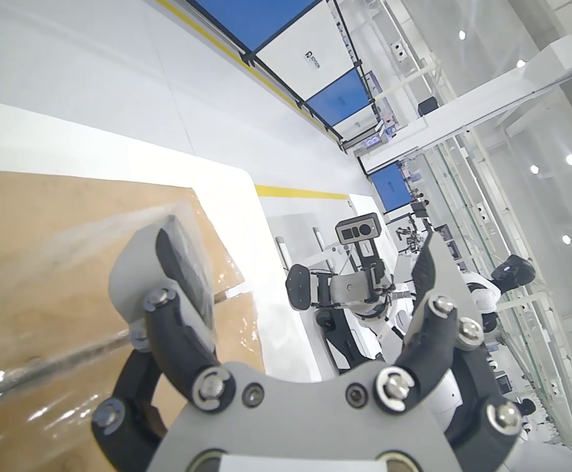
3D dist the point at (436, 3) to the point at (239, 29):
5.35 m
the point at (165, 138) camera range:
1.33 m
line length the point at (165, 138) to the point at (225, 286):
1.35 m
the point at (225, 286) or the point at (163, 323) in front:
The point at (163, 323)
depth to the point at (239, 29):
2.21 m
